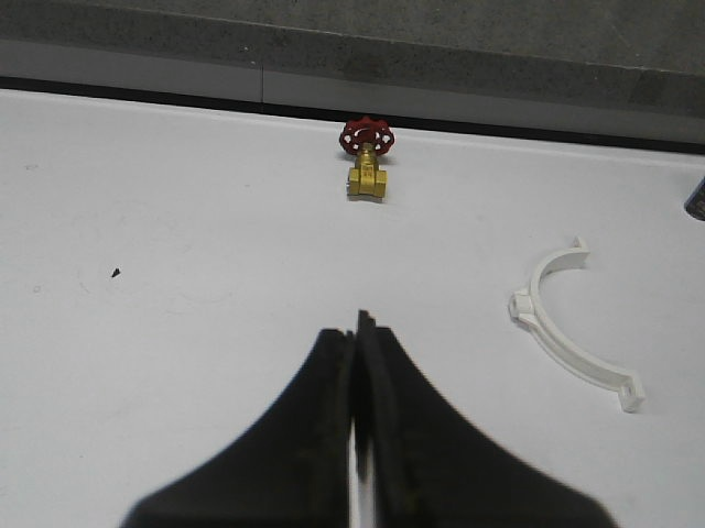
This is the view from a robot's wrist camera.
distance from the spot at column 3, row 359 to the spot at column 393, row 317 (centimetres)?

approximately 25.8 cm

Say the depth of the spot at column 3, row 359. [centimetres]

approximately 34.4 cm

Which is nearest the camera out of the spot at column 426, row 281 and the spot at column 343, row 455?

the spot at column 343, row 455

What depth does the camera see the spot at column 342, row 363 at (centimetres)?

approximately 10.4 cm

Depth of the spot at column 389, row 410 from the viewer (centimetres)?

approximately 8.5 cm

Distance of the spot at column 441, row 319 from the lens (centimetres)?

approximately 40.6 cm

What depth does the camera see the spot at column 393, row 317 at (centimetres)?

approximately 40.3 cm

